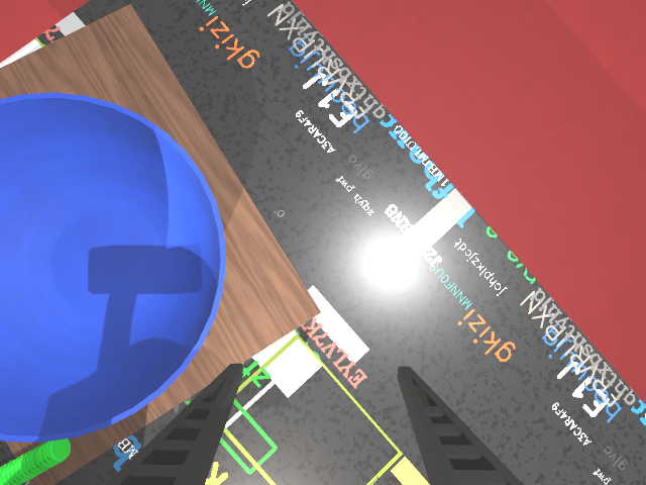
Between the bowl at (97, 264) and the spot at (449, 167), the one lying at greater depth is the spot at (449, 167).
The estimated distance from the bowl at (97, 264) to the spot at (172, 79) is 5.8 inches.
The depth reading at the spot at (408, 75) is 43.4 inches.
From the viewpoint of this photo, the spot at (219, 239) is 7.1 inches away.
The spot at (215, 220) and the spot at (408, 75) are 44.6 inches apart.
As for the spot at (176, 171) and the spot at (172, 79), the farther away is the spot at (172, 79).
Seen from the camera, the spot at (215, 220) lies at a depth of 7.1 inches.
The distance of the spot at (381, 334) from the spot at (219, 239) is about 5.5 inches.
